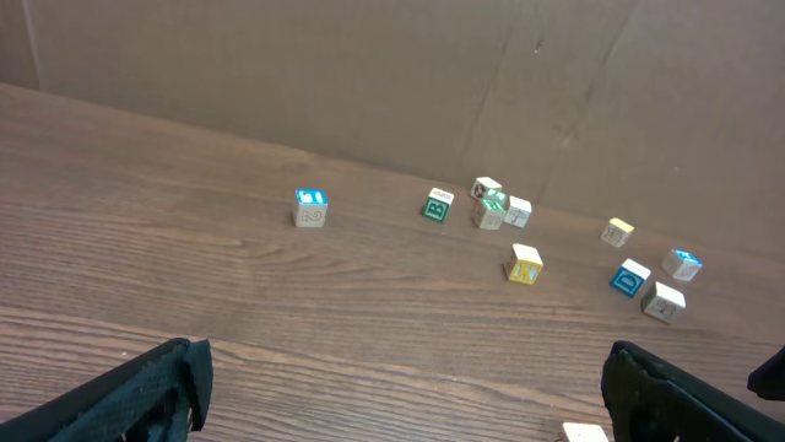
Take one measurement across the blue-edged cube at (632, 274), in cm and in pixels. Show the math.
Actual size ≈ 3.7 cm
Edges: (622, 290), (639, 264)
Size in pixels = √((639 − 622)² + (290 − 264)²) = 31 px
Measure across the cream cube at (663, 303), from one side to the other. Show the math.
Actual size ≈ 3.6 cm
Edges: (656, 317), (671, 288)
Size in pixels = √((671 − 656)² + (317 − 288)²) = 33 px
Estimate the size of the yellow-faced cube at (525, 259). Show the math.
Actual size ≈ 4.1 cm
Edges: (517, 281), (531, 247)
Size in pixels = √((531 − 517)² + (281 − 247)²) = 37 px
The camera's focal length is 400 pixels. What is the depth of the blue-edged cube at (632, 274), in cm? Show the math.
Depth = focal length × actual size ÷ size in pixels = 400 × 3.7 ÷ 31 = 47.7 cm
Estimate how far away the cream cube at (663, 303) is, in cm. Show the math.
Depth = focal length × actual size ÷ size in pixels = 400 × 3.6 ÷ 33 = 43.6 cm
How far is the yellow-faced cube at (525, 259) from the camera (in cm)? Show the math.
Depth = focal length × actual size ÷ size in pixels = 400 × 4.1 ÷ 37 = 44.3 cm
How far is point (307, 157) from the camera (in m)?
0.585
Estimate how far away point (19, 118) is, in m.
0.475
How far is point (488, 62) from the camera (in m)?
0.551
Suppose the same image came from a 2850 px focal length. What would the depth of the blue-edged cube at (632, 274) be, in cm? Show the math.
Depth = focal length × actual size ÷ size in pixels = 2850 × 3.7 ÷ 31 = 340.2 cm
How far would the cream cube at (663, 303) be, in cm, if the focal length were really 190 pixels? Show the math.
Depth = focal length × actual size ÷ size in pixels = 190 × 3.6 ÷ 33 = 20.7 cm
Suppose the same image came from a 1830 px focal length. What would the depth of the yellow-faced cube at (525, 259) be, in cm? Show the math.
Depth = focal length × actual size ÷ size in pixels = 1830 × 4.1 ÷ 37 = 202.8 cm
